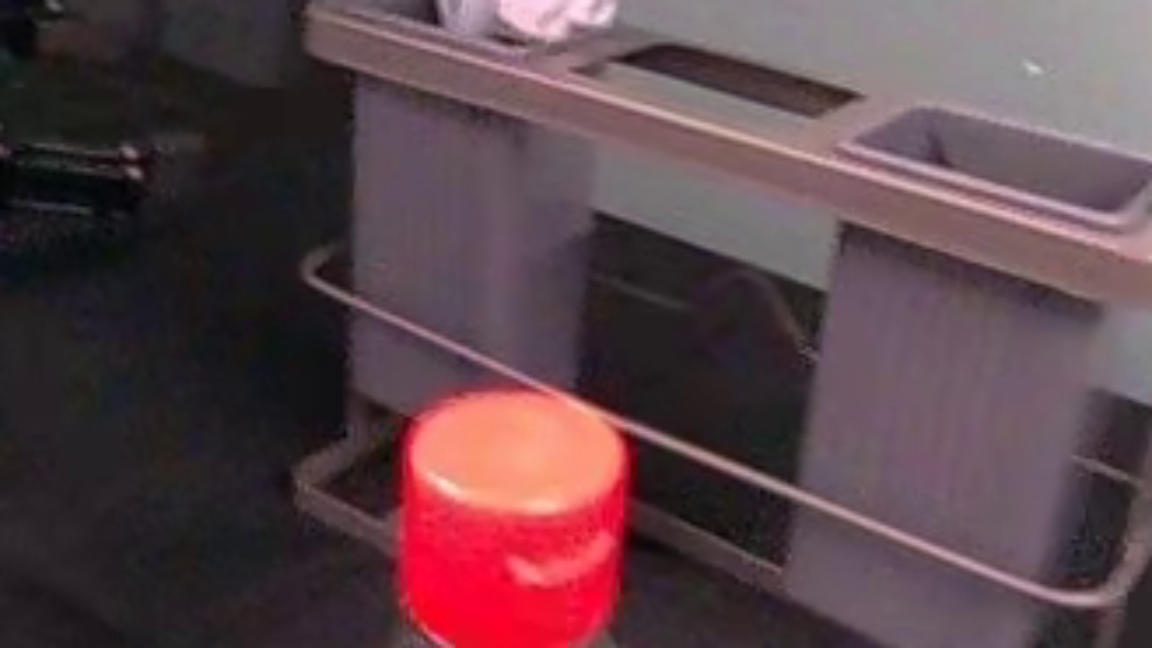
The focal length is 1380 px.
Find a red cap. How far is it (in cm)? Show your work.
Location: (516, 478)
Endpoints: (405, 518), (626, 525)
Size in pixels = sqrt((626 - 405)^2 + (525 - 518)^2) = 221 px
Actual size ≈ 2.9 cm
Distance = focal length * actual size / size in pixels = 1380 * 2.9 / 221 = 18.1 cm
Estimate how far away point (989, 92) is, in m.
0.87
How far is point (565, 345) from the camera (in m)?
0.41
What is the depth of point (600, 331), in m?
0.57
